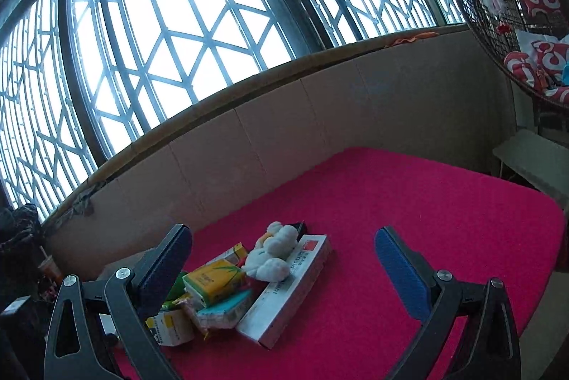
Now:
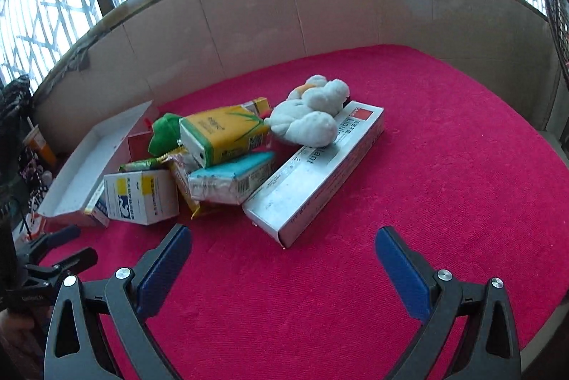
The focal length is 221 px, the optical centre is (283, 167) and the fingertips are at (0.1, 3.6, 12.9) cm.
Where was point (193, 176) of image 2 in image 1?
[199, 313]
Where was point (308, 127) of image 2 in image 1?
[267, 271]
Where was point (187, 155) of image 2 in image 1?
[193, 298]
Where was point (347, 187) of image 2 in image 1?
[308, 301]
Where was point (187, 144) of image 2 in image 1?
[191, 292]
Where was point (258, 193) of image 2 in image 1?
[245, 318]
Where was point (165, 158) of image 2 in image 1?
[178, 301]
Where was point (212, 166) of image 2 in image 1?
[210, 307]
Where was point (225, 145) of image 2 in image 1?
[216, 291]
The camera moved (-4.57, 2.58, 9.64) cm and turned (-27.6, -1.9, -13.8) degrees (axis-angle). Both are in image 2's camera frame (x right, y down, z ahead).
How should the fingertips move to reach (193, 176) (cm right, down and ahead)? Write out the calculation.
Match in image 1: (199, 313)
Lens distortion: too large to triangulate
Estimated depth: about 17.3 cm
Right of the camera: about -7.5 cm
Down from the camera: about 0.7 cm
Offset = (right, down, depth) - fingertips = (-7.5, 0.7, 17.3) - (0.1, 3.6, 12.9) = (-7.6, -2.9, 4.4) cm
Between the fingers? no
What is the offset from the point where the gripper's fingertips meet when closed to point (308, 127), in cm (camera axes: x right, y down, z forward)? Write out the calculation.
Match in image 1: (267, 271)
Lens distortion: too large to triangulate
Estimated depth: about 18.6 cm
Right of the camera = (x - centre x) * depth / focal length = (308 - 283) * 18.6 / 221 = 2.1 cm
Down from the camera = (y - centre y) * depth / focal length = (127 - 167) * 18.6 / 221 = -3.4 cm
Offset = (right, down, depth) - fingertips = (2.1, -3.4, 18.6) - (0.1, 3.6, 12.9) = (2.0, -7.0, 5.7) cm
Between the fingers? no
